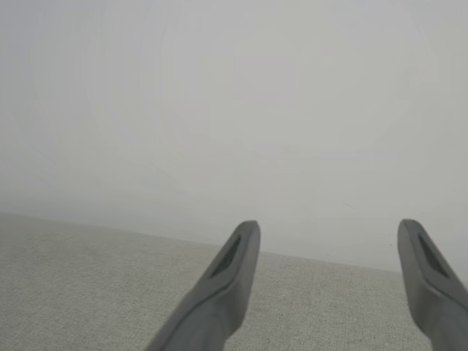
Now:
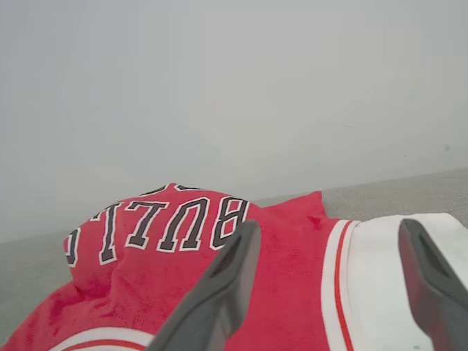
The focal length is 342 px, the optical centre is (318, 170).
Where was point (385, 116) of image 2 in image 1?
[381, 205]
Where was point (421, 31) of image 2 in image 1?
[433, 147]
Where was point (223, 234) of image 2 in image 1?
hidden
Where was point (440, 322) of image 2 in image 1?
on the gripper
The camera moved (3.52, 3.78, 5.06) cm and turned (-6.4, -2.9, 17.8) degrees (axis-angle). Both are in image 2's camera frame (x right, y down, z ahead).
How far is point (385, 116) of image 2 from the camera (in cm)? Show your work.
In image 1: (381, 205)
Lens distortion: small
Corrected for the turn = (381, 205) rotated by (6.4, 2.9, -17.8) degrees = (401, 144)
Parallax in y = 144 - 116 = 28 px
Pixels from centre = 144 - 170 = -26 px
Depth = (focal length · move down - pixels from centre · move ahead) / parallax = (342 · 3.78 - (-26) · 5.06) / 28 = (1292.76 - (-131.56)) / 28 = 1424.32 / 28 = 50.9 cm
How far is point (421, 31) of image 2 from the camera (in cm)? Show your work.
In image 1: (433, 147)
Lens distortion: small
Corrected for the turn = (433, 147) rotated by (6.4, 2.9, -17.8) degrees = (436, 70)
Parallax in y = 70 - 31 = 39 px
Pixels from centre = 70 - 170 = -100 px
Depth = (focal length · move down - pixels from centre · move ahead) / parallax = (342 · 3.78 - (-100) · 5.06) / 39 = (1292.76 - (-506)) / 39 = 1798.76 / 39 = 46.1 cm
